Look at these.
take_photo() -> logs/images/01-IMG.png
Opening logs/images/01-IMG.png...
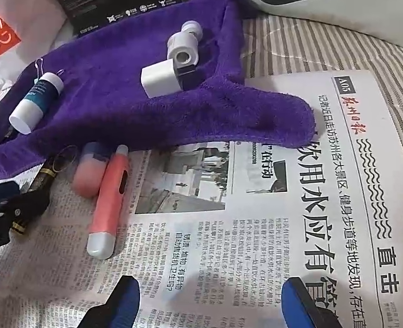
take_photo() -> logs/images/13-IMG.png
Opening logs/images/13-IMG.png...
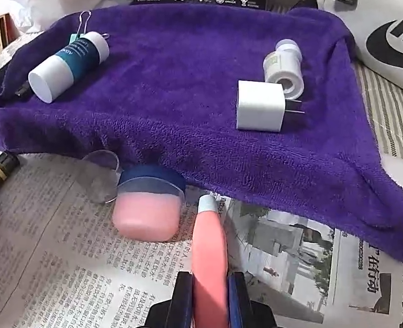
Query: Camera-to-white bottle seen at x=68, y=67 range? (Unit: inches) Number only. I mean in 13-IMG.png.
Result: 8.3
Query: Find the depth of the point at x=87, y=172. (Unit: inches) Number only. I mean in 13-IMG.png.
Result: 6.7
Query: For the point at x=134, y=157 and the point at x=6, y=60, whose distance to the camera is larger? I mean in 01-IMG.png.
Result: point at x=6, y=60
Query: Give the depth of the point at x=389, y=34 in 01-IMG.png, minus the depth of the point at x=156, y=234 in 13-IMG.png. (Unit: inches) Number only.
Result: 3.6
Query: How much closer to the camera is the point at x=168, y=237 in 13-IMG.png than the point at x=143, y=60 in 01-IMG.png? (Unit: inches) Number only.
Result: 6.6
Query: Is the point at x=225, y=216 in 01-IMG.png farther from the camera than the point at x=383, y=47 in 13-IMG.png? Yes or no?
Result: no
